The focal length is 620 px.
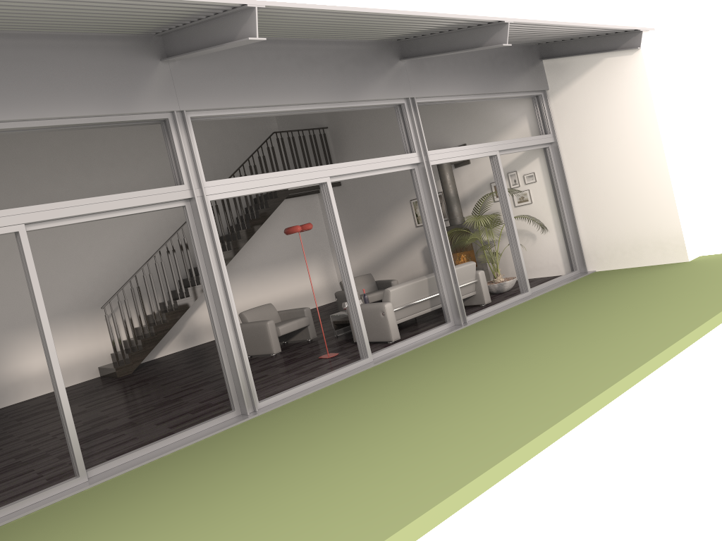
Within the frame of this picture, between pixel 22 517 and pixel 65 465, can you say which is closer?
pixel 22 517

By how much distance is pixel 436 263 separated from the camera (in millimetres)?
8258

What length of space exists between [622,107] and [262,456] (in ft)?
24.6

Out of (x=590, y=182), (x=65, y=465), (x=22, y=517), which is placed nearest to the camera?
(x=22, y=517)

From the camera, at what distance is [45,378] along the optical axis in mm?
11149

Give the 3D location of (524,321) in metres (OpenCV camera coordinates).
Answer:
(1.99, 0.91, 7.57)

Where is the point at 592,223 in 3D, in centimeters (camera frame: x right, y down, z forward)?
(374, -37, 1010)

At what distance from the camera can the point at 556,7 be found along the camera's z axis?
388 inches

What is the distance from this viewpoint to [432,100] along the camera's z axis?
848 cm

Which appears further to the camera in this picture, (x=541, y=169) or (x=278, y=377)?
(x=541, y=169)

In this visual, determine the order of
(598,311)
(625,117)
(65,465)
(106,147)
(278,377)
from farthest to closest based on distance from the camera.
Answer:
(106,147), (625,117), (278,377), (598,311), (65,465)

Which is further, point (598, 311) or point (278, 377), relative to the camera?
point (278, 377)

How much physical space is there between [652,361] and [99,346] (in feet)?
32.8

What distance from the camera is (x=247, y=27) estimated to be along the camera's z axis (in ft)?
16.2

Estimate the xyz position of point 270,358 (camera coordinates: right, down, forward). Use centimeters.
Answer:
(-134, 166, 921)

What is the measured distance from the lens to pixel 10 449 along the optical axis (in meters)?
7.23

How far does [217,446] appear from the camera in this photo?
5.37 meters

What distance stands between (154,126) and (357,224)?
510 centimetres

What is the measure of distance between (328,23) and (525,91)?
15.5 feet

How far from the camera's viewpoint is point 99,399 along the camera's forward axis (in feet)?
30.1

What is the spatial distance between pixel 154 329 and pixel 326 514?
8718mm

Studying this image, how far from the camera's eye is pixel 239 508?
3912 millimetres

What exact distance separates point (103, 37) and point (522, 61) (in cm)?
647
